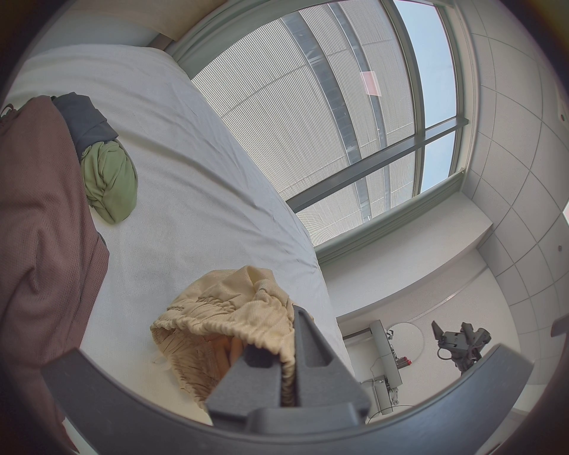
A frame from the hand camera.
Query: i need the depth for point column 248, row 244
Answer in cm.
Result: The depth is 48.0 cm.
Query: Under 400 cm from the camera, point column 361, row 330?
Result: yes
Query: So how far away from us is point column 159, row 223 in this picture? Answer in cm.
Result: Its depth is about 23.0 cm.
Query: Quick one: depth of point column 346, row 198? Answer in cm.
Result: That's 159.1 cm.
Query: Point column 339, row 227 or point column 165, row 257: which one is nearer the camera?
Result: Point column 165, row 257 is the nearer one.
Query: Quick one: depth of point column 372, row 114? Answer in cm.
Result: Point column 372, row 114 sits about 104.7 cm away.
